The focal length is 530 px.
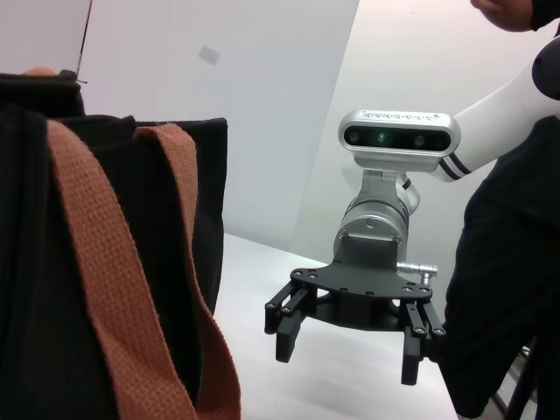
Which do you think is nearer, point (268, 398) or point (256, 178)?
point (268, 398)

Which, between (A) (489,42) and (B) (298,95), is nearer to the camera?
(B) (298,95)

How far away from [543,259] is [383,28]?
841 mm

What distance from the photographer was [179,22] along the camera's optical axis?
789 millimetres

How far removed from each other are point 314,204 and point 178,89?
89.4cm

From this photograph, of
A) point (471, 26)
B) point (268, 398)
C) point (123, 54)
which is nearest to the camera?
point (268, 398)

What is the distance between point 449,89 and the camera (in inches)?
62.12

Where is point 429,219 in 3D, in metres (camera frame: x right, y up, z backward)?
(0.481, -0.021, -1.659)

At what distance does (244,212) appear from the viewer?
898 mm

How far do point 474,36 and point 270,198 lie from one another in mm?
976

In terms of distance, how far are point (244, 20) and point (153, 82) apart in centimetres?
16.6

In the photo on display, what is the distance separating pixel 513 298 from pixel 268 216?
464 millimetres

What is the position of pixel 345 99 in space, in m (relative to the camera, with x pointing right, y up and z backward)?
(0.209, 0.333, -1.570)

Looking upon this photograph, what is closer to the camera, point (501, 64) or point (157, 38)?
point (157, 38)

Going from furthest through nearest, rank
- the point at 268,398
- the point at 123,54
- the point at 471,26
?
1. the point at 471,26
2. the point at 123,54
3. the point at 268,398

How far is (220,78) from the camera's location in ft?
2.701

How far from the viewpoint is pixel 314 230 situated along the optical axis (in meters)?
1.681

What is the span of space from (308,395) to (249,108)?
523 millimetres

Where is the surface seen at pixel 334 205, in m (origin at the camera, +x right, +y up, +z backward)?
(0.188, 0.022, -1.652)

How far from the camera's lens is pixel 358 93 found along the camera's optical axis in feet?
5.139

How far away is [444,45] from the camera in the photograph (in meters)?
1.530

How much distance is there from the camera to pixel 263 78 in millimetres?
834

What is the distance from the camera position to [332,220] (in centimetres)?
166.7
